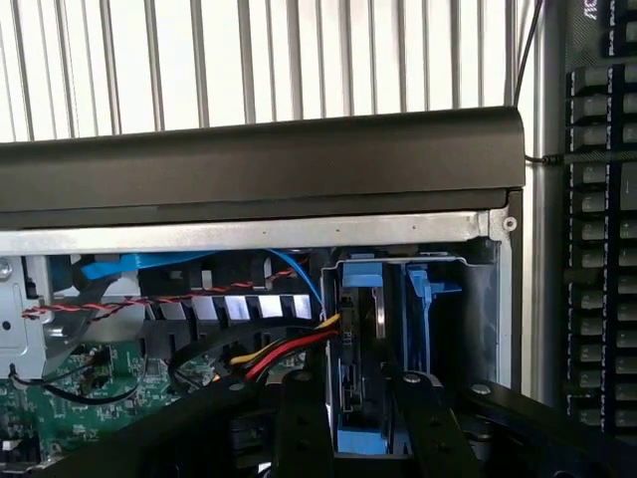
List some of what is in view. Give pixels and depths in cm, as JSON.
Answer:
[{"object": "disk", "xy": [360, 369], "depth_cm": 17.2}, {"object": "computer case", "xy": [259, 163], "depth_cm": 14.7}, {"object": "slatted table", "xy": [249, 60], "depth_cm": 31.9}]

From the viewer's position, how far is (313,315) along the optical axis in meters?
0.226

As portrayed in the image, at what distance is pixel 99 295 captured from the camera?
213 mm

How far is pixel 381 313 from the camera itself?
0.564ft

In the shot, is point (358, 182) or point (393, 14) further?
point (393, 14)

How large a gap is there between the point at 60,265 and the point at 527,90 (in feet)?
1.059

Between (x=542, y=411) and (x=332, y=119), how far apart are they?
11.3 cm

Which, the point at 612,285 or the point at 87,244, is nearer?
the point at 87,244

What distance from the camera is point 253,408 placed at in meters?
0.096

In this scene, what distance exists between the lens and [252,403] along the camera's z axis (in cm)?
9.6

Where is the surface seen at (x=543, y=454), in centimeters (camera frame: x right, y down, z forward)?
(4.7, 4.4, 8.0)

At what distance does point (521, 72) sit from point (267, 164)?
0.792ft

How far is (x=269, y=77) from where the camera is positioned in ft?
1.044

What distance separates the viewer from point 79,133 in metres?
0.342

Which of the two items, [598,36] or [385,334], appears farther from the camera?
[598,36]

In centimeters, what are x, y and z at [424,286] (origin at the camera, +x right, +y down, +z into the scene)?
(4.6, 1.9, 16.9)

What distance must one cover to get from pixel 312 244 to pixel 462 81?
22.6 cm

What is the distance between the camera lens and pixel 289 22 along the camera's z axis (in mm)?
312
